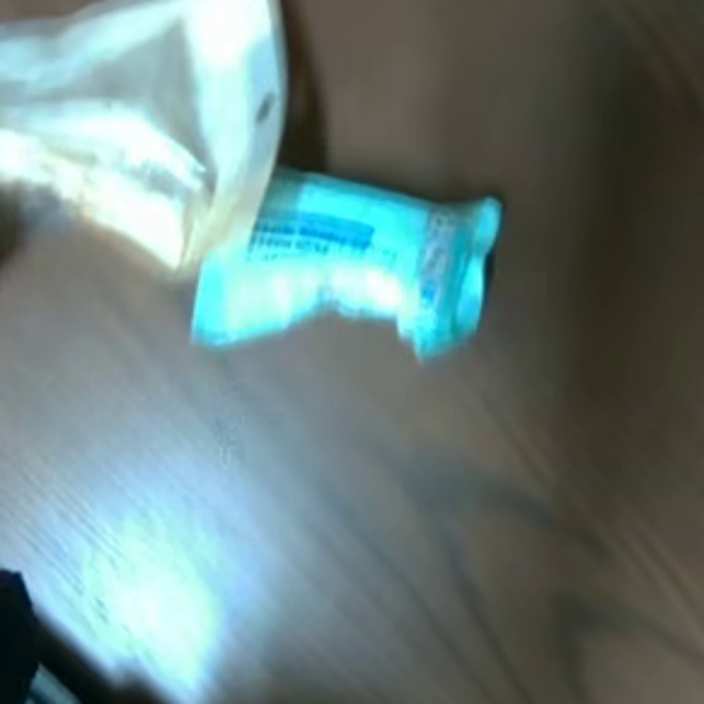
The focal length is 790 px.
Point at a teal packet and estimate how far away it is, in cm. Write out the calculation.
Position in the image: (361, 252)
Edges: (215, 252), (483, 291)
Apparent size = √((483 − 215)² + (291 − 252)²) = 271 px
Actual size ≈ 11.4 cm
Distance = focal length × actual size / apparent size = 790 × 11.4 / 271 = 33.2 cm
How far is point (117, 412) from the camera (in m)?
0.359
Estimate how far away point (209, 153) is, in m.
0.332
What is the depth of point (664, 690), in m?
0.378
